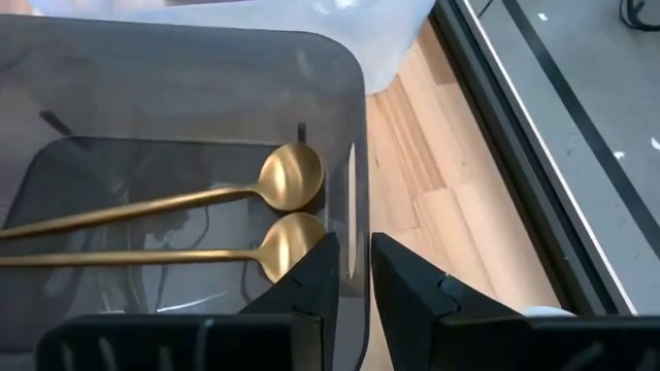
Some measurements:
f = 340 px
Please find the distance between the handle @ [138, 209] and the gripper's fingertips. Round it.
Around 13 centimeters
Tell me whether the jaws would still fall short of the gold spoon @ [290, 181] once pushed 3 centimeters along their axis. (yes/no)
Yes
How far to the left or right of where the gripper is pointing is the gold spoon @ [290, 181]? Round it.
Left by 3 centimeters
